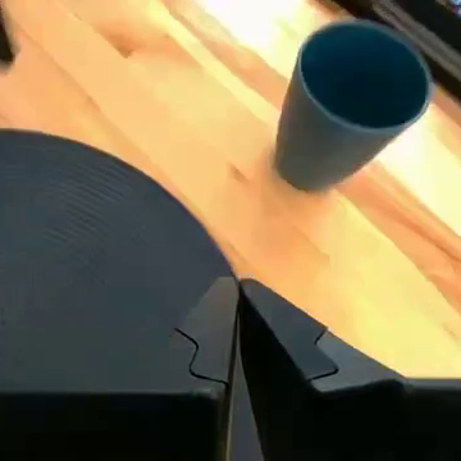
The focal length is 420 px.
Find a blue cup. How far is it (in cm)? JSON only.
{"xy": [359, 91], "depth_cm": 28.3}
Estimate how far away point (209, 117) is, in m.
0.34
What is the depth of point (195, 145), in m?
0.33
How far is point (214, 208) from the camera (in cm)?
31.0
